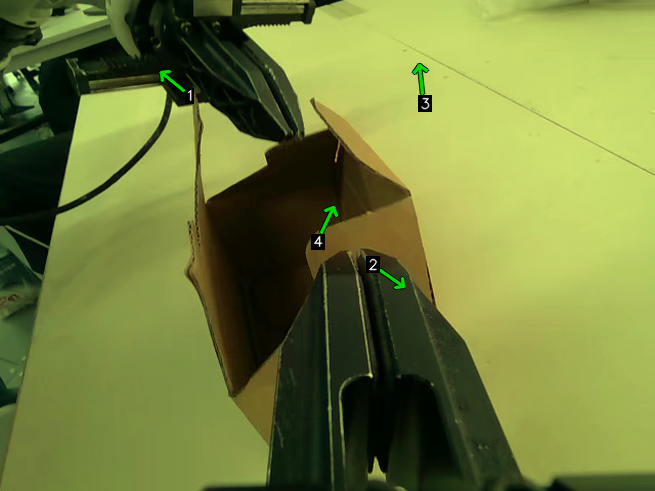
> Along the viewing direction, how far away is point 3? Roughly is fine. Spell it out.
forty-two centimetres
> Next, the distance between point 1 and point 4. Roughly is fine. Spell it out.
eleven centimetres
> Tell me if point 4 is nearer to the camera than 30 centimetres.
yes
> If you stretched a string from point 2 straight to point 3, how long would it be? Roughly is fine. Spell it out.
forty-one centimetres
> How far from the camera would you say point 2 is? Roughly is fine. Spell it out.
seven centimetres
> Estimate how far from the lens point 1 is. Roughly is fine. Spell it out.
nineteen centimetres
